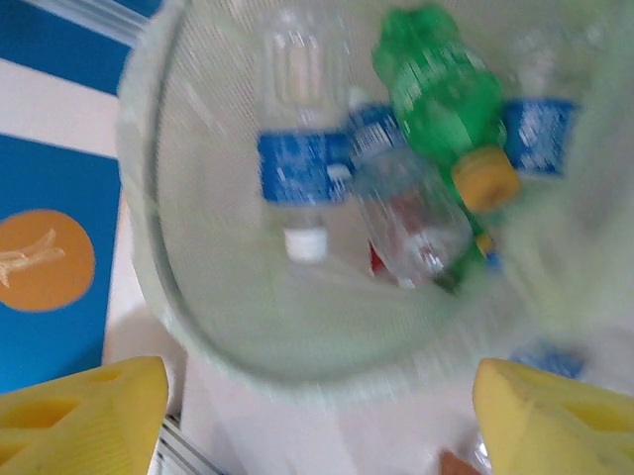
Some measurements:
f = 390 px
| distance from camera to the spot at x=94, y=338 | 0.68 metres |
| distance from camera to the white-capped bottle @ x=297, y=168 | 0.24 metres |
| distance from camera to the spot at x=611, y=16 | 0.20 metres |
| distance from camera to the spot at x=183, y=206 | 0.25 metres |
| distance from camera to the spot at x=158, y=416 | 0.09 metres |
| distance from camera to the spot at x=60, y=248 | 0.63 metres |
